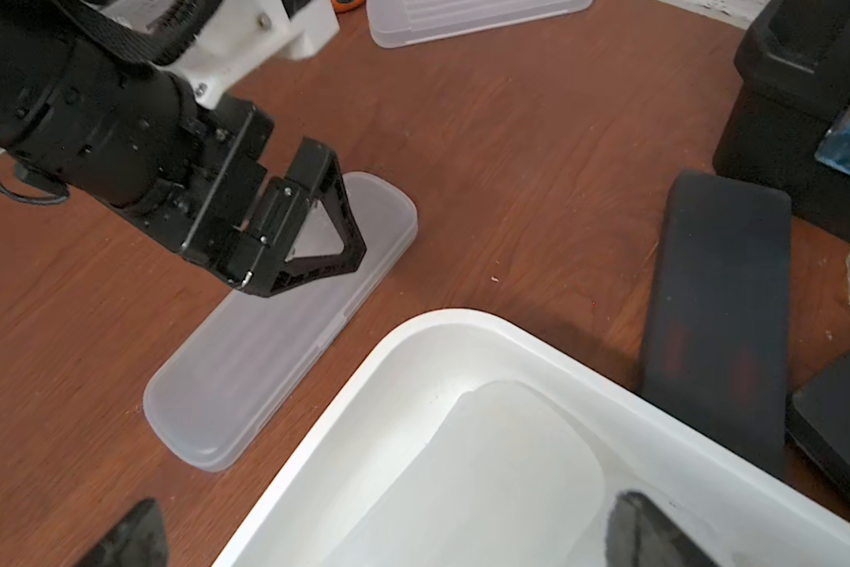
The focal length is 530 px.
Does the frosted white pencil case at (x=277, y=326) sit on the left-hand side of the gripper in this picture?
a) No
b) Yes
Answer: b
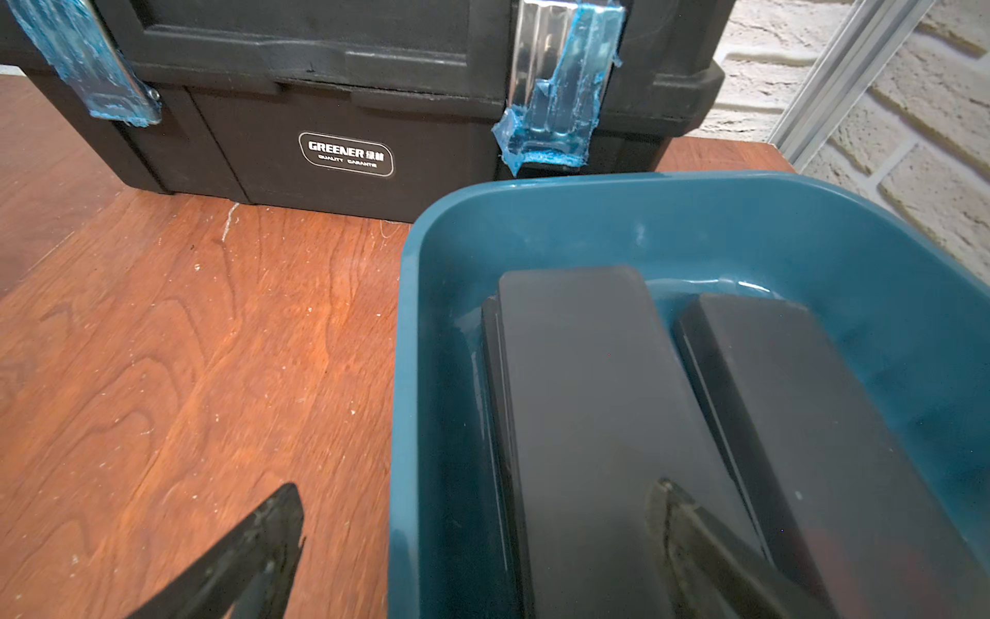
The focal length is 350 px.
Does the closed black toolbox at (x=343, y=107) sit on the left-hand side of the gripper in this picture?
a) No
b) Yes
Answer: b
